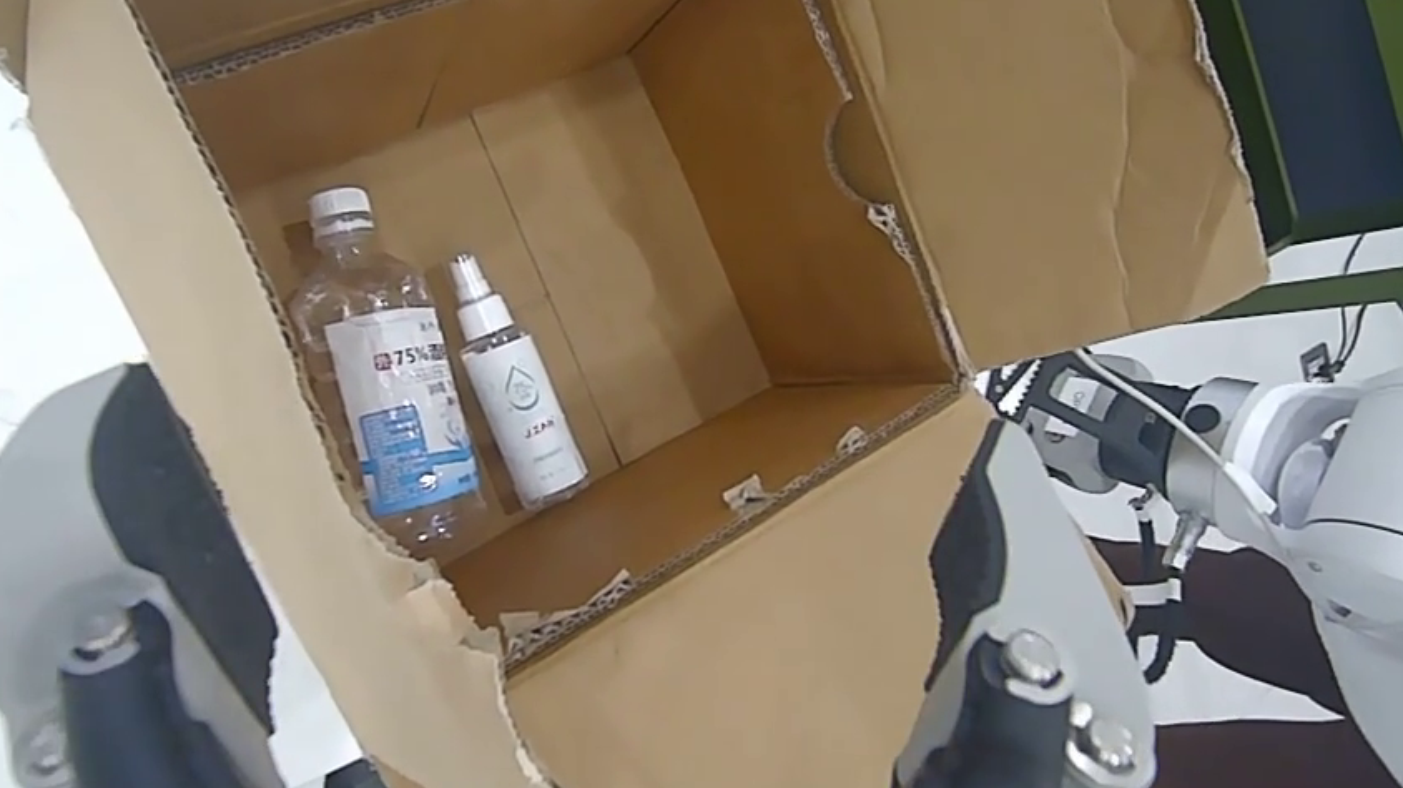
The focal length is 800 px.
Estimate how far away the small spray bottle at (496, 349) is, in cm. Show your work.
Real size: about 14.1 cm
Edge pixels: (456, 256), (561, 499)
Size in pixels = sqrt((561 - 456)^2 + (499 - 256)^2) = 265 px
Depth = focal length * real size / size in pixels = 800 * 14.1 / 265 = 42.6 cm
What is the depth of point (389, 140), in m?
0.425
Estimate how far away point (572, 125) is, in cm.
47.3
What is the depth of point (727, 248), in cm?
49.2
